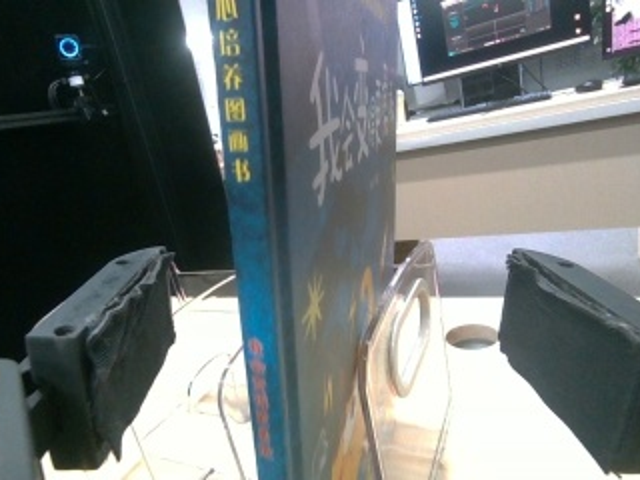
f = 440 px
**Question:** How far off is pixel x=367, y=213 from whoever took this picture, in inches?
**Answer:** About 6.8 in.

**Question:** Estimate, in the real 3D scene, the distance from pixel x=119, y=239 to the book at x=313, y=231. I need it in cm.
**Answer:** About 164.1 cm.

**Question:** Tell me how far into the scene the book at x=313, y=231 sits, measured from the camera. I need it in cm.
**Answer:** About 9.7 cm.

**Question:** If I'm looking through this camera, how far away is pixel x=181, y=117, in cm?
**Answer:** About 154.7 cm.

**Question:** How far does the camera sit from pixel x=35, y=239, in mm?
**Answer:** About 1312 mm.

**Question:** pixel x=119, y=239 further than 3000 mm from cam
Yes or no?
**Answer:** No.

